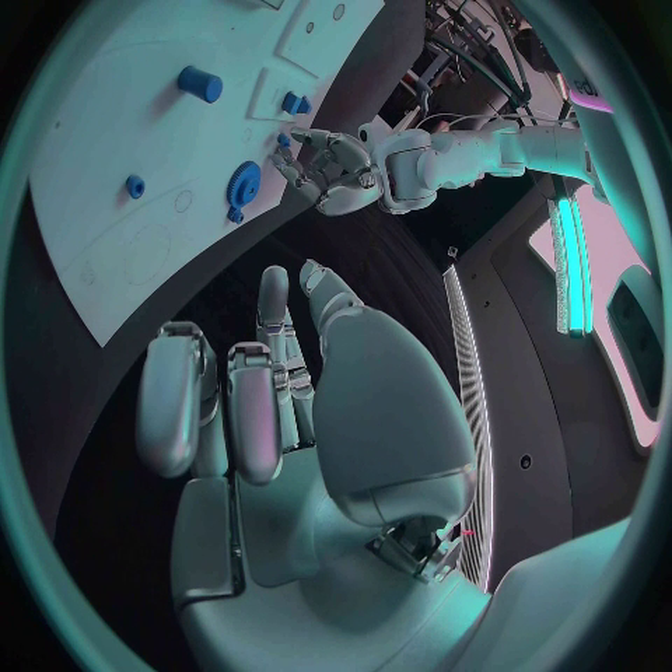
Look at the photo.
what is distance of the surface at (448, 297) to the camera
2.63 metres.
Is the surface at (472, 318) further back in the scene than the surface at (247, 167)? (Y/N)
Y.
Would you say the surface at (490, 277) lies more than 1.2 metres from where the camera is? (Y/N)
Y.
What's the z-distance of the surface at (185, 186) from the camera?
0.14 metres.
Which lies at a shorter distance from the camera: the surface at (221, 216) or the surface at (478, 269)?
The surface at (221, 216).
